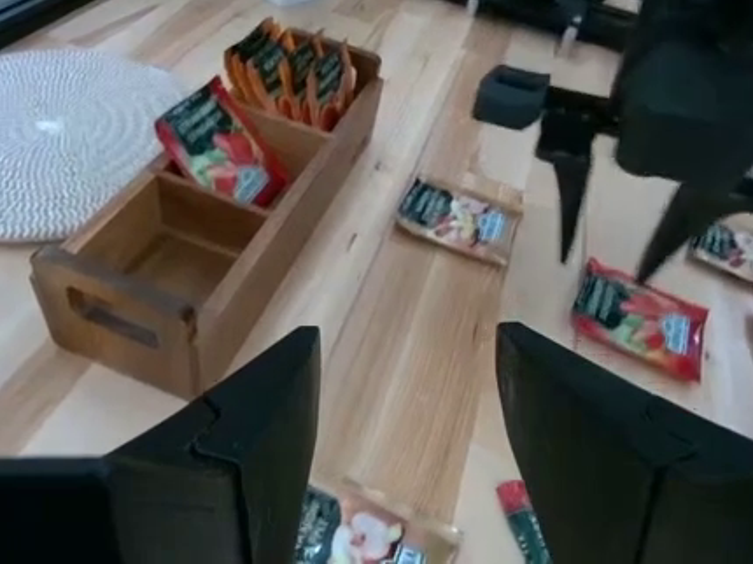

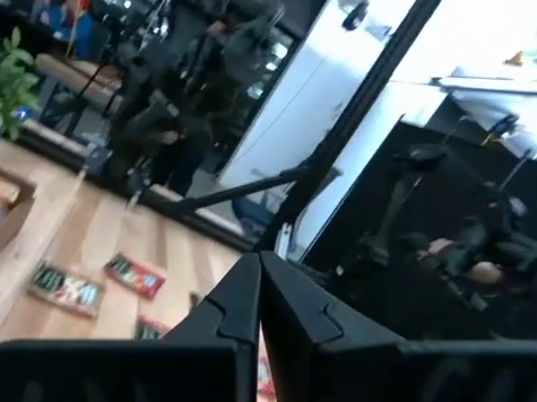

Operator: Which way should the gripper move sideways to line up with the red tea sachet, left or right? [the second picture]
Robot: left
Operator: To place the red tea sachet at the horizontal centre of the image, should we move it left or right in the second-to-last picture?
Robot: left
